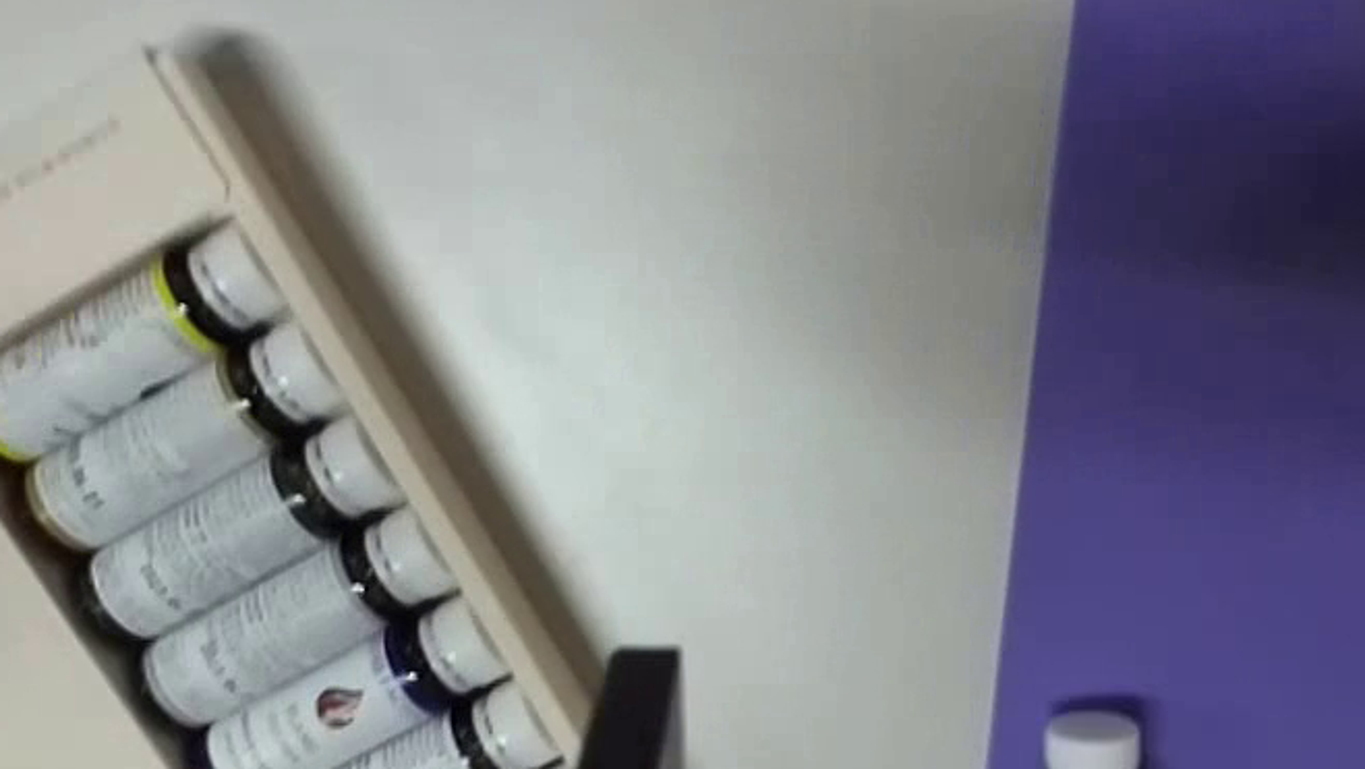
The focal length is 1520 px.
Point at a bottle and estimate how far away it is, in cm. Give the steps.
Position in the image: (191, 303)
Opposite edges: (88, 298), (142, 392)
Size in the image = √((142 - 88)² + (392 - 298)²) = 108 px
Physical size ≈ 2.3 cm
Distance from the camera = focal length · physical size / size in the image = 1520 · 2.3 / 108 = 32.4 cm
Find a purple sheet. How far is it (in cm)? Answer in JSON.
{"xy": [1332, 527], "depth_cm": 35.9}
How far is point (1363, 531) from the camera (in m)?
0.359
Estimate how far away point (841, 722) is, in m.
0.374
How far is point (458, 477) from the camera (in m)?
0.361
